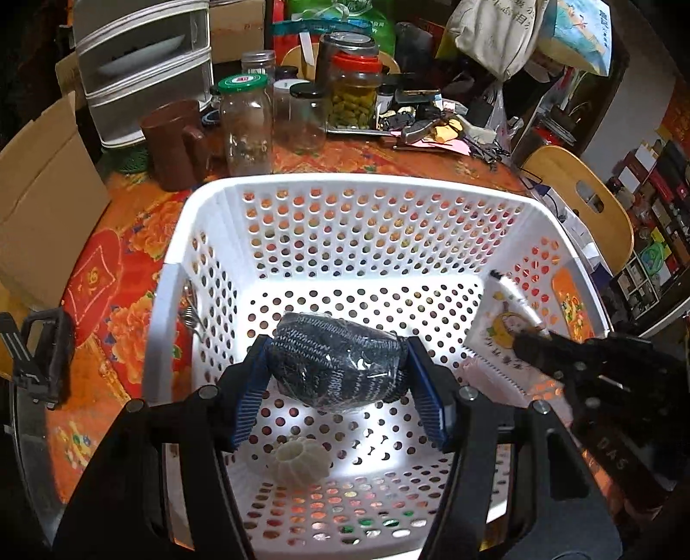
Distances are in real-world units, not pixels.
* **the point at <358, 349> / the point at <320, 116> distance:** 0.361 m
* **the point at <522, 317> / the point at <514, 123> distance:** 0.827 m
* **the point at <414, 376> / the point at <296, 402> distance:** 0.130 m
* **deeper object, the point at <296, 402> vs the point at <414, 376>:** the point at <296, 402>
* **the point at <514, 123> vs the point at <320, 116> farther:** the point at <514, 123>
* **the point at <522, 317> depth estimate:** 0.130 m
* **depth reading for the point at <222, 268>:** 0.189 m
* **lens-to-point at <358, 349> distance:** 0.109 m
